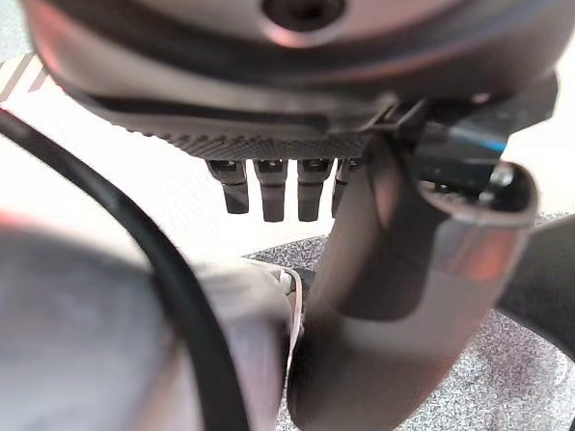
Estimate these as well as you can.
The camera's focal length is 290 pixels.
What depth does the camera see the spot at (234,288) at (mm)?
Close to 80 millimeters.
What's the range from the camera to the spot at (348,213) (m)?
It's about 0.072 meters away.
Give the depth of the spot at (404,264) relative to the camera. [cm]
I'd estimate 5.7 centimeters.
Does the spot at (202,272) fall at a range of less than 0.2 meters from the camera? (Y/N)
Y
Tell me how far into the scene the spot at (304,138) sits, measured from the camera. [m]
Roughly 0.073 meters.
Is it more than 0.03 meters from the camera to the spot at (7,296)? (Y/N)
Y
